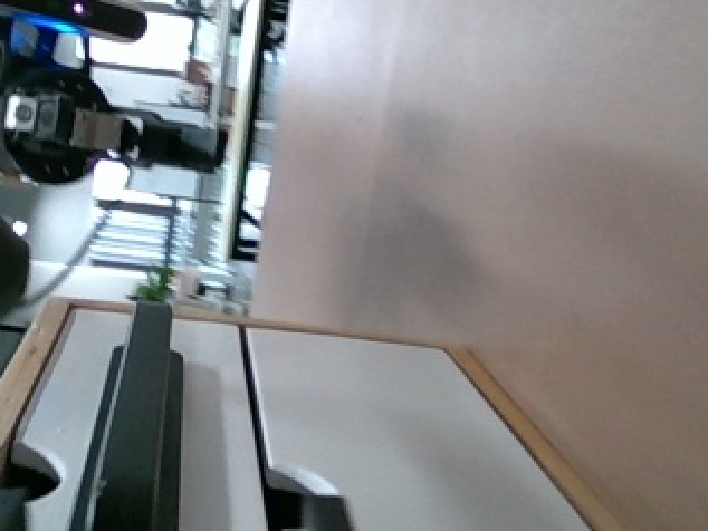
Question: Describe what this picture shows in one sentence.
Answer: A sideways wrist-camera view of white panels with wooden edging beside a plain pinkish-beige surface, with dark gripper parts at the bottom and robot hardware, windows and a green plant in the background.

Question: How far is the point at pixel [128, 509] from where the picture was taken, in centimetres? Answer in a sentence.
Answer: Along the camera's viewing axis, the point at pixel [128, 509] is 19.7 centimetres out.

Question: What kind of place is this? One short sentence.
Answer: It's a bright indoor room with windows and robot equipment.

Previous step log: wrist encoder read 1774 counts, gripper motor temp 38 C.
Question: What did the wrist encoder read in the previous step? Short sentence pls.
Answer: The wrist encoder read 1774 counts.

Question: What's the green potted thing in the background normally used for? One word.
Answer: Decoration

